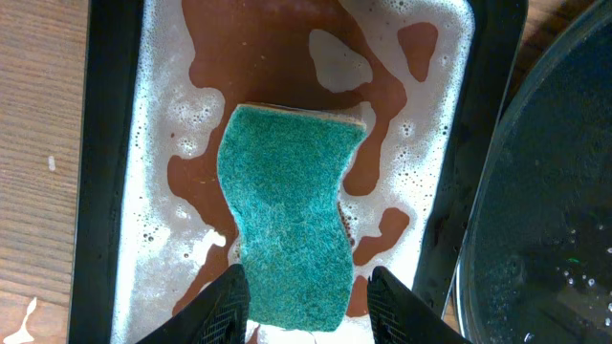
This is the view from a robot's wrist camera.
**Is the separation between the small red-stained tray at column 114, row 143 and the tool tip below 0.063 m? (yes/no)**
No

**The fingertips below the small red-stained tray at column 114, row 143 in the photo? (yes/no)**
Yes

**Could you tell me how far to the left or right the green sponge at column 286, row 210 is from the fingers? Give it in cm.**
1.1 cm to the left

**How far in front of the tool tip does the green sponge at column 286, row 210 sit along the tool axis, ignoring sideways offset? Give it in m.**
0.062 m

